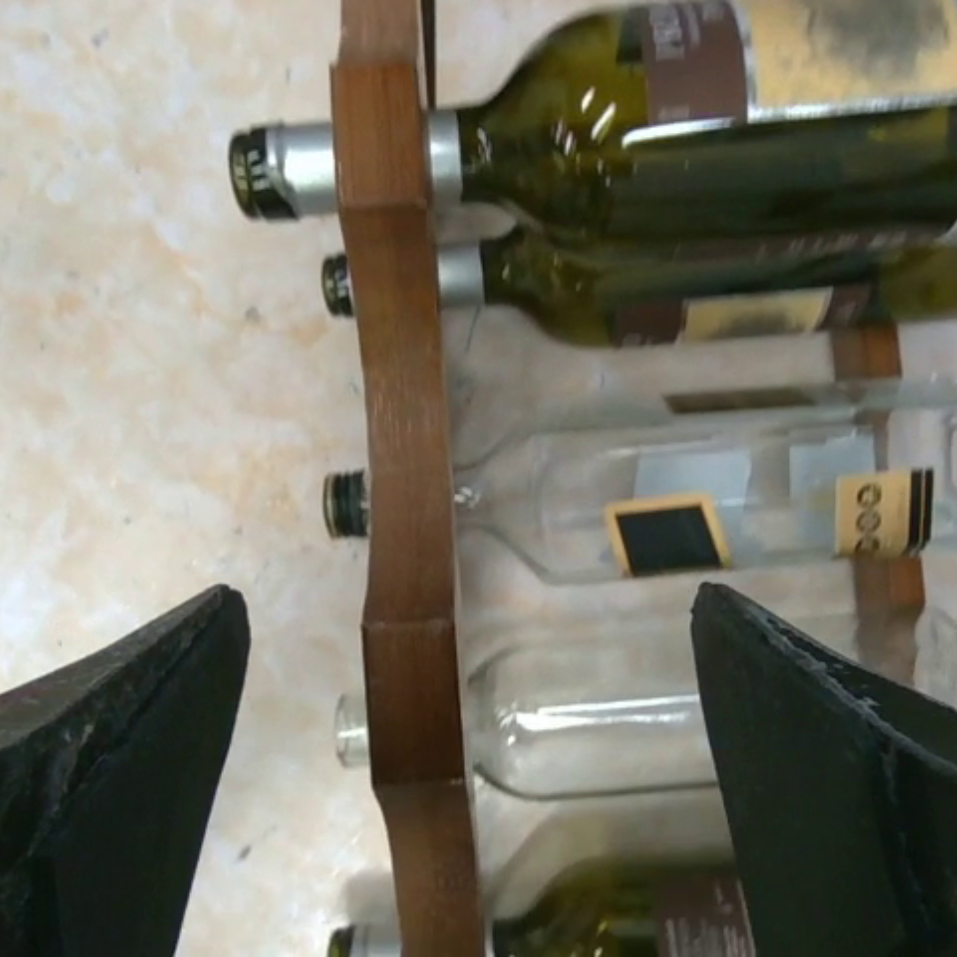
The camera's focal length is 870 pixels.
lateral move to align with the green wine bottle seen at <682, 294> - right: 8.0 cm
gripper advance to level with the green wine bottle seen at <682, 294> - 19.8 cm
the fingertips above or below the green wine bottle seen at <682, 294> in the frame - below
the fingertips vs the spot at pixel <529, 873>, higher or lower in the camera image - higher
